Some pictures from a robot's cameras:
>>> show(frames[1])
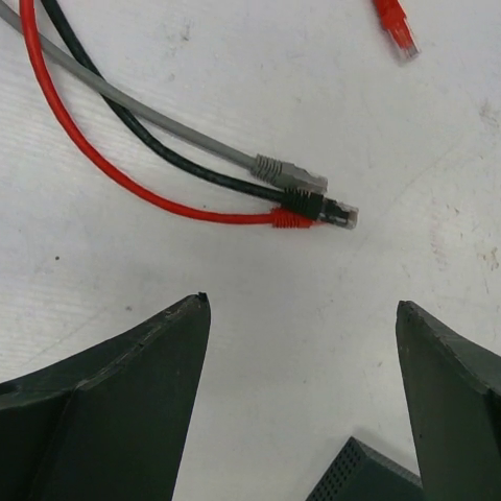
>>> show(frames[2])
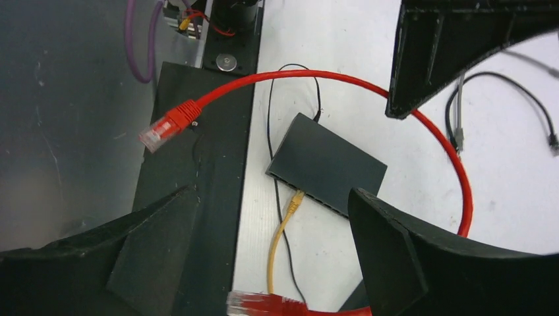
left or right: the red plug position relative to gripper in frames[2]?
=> left
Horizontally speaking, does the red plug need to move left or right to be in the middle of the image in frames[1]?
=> left
